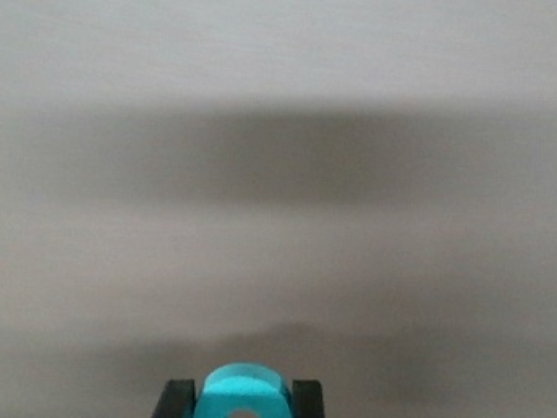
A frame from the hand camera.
Measured from the camera, point (300, 224) is 19 cm away.
The depth at point (552, 55) is 18 cm.
The distance between the lens and point (219, 213) is 19 cm.
